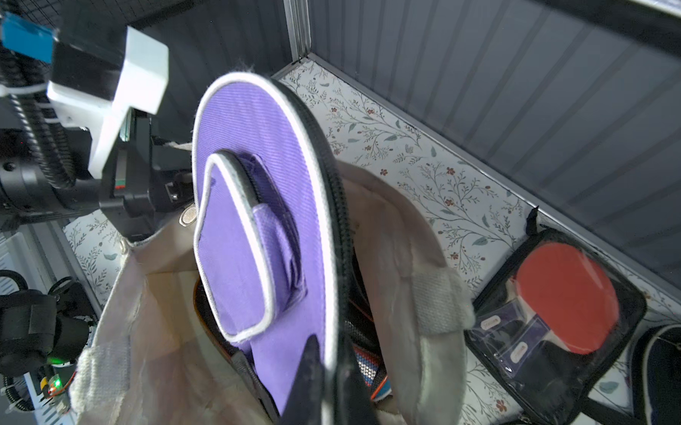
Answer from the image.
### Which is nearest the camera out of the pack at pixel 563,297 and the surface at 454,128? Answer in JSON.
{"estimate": "pack at pixel 563,297"}

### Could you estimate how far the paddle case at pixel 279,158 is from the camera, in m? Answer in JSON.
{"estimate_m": 0.098}

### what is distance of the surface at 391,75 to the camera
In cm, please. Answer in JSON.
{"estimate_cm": 61.9}

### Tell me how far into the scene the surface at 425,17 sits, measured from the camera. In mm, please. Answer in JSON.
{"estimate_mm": 481}

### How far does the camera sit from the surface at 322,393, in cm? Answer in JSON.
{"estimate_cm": 6.7}

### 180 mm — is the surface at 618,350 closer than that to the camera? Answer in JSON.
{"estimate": false}

